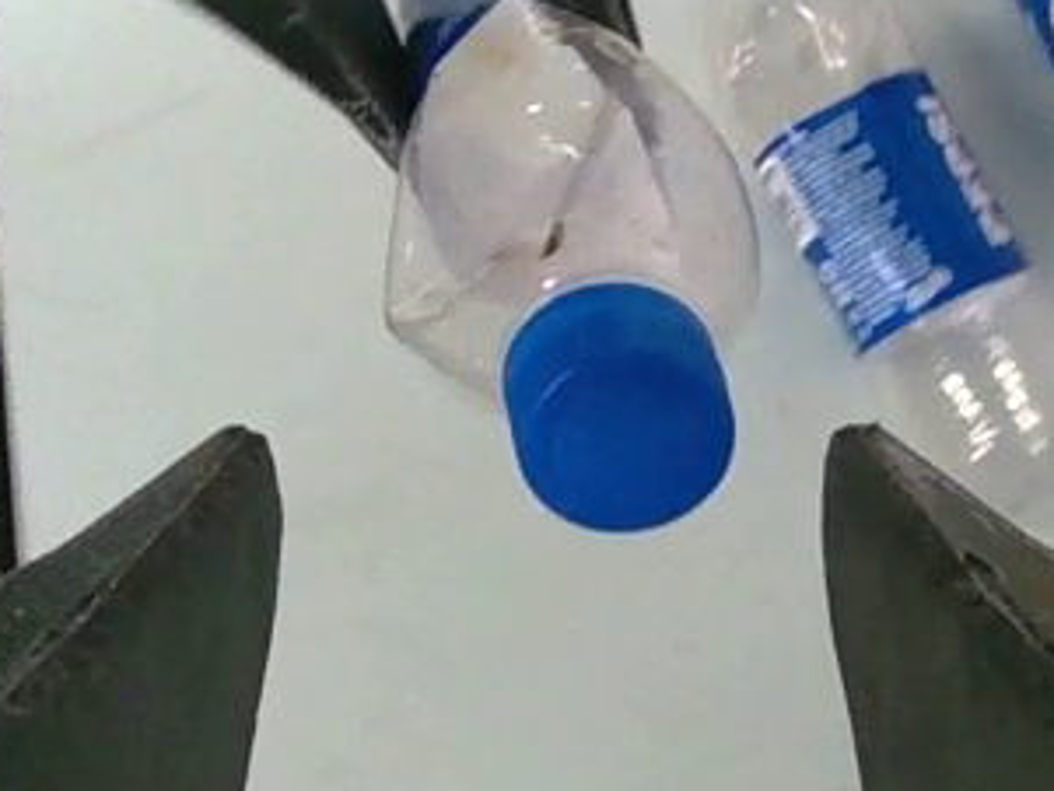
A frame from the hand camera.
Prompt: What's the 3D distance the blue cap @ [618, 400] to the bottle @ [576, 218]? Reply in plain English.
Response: It's about 1.6 inches.

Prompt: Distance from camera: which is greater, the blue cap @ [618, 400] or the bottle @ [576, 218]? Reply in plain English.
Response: The bottle is further.

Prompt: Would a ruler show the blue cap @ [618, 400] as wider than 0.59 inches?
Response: yes

